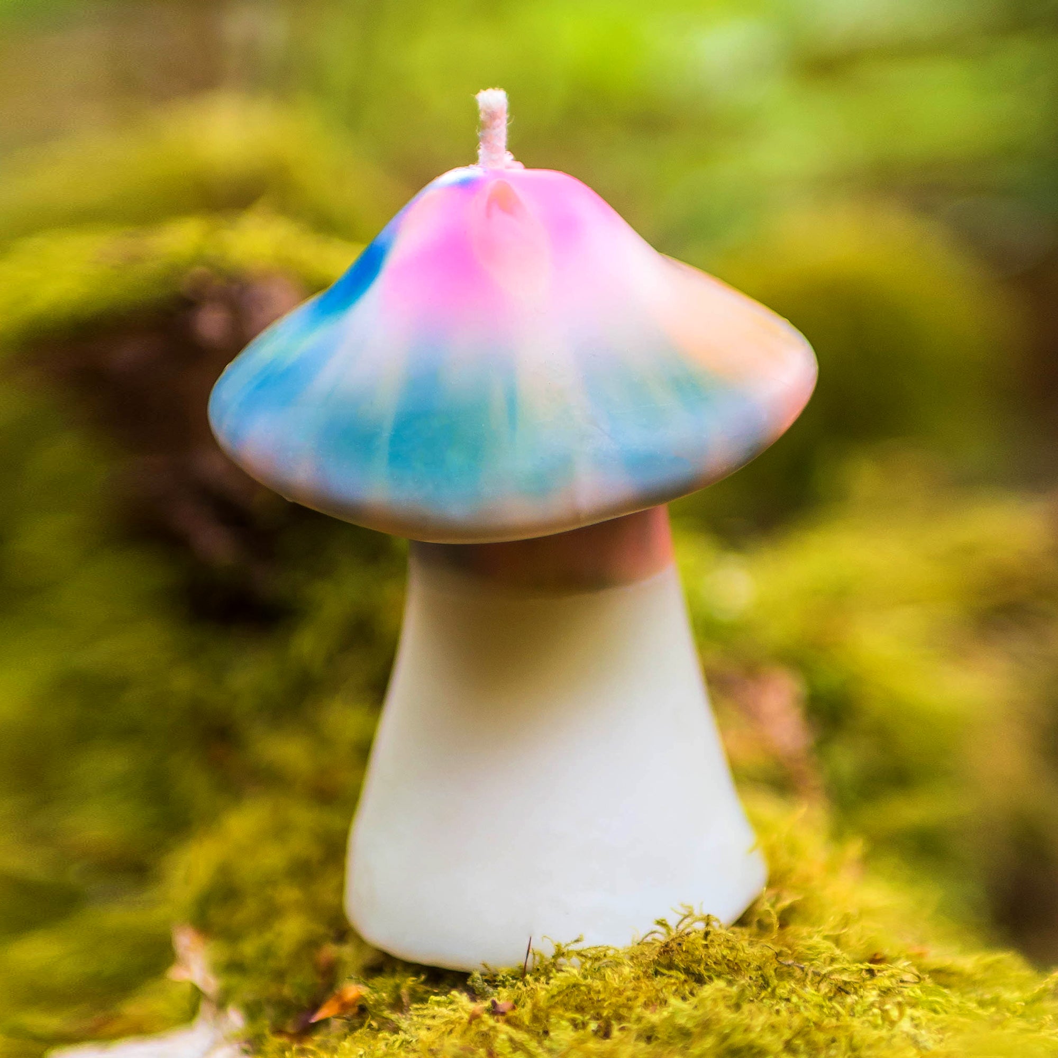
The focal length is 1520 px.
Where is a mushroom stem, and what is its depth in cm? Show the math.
Location: (546, 755)
Edge pixels: (495, 965), (603, 523)
Apparent span = √((603 − 495)² + (965 − 523)²) = 455 px
Physical span ≈ 5.2 cm
Depth = focal length × physical span ÷ apparent span = 1520 × 5.2 ÷ 455 = 17.4 cm
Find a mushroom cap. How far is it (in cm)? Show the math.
Location: (510, 372)
Edge pixels: (209, 402), (806, 347)
Apparent span = √((806 − 209)² + (402 − 347)²) = 600 px
Physical span ≈ 6.1 cm
Depth = focal length × physical span ÷ apparent span = 1520 × 6.1 ÷ 600 = 15.5 cm
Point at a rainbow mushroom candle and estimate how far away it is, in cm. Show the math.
Location: (527, 552)
Edge pixels: (495, 89), (552, 939)
Apparent span = √((552 − 495)² + (939 − 89)²) = 852 px
Physical span ≈ 9.3 cm
Depth = focal length × physical span ÷ apparent span = 1520 × 9.3 ÷ 852 = 16.6 cm
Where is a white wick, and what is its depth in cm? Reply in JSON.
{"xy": [493, 130], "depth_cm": 16.8}
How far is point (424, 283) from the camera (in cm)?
15.8
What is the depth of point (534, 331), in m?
0.155
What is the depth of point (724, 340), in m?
0.161
